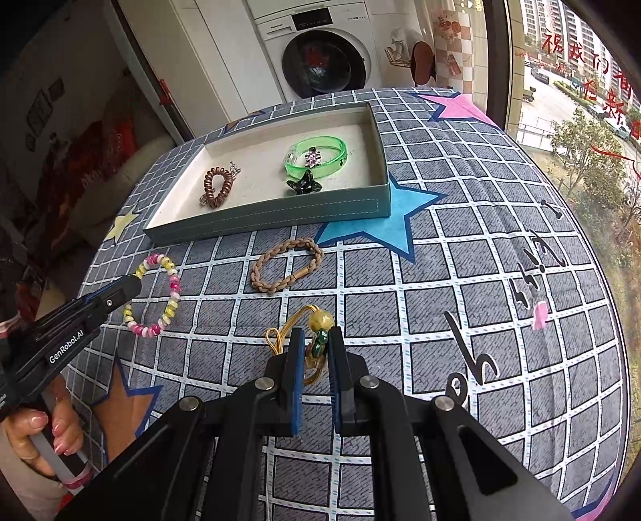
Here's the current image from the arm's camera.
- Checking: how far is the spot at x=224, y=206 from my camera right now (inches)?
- 11.1 inches.
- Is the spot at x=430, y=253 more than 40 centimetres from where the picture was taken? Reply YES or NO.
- NO.
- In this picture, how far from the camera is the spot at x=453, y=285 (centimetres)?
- 16.0 centimetres.
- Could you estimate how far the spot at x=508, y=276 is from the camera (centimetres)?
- 14.8 centimetres.
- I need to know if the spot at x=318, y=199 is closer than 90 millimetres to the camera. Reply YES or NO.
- NO.
